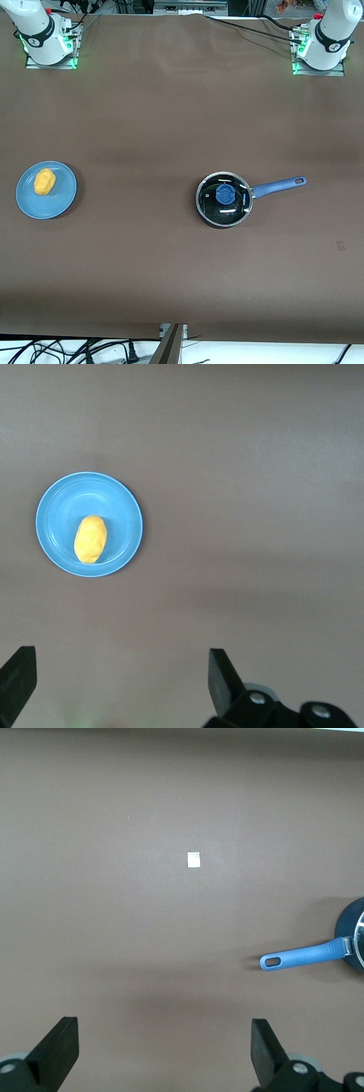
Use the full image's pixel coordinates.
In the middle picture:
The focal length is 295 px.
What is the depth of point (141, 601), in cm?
60.6
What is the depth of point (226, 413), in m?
0.528
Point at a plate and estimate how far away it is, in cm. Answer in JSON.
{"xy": [124, 507], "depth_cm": 55.6}
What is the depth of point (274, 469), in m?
0.549
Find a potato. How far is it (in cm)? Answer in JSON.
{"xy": [90, 540], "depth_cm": 51.8}
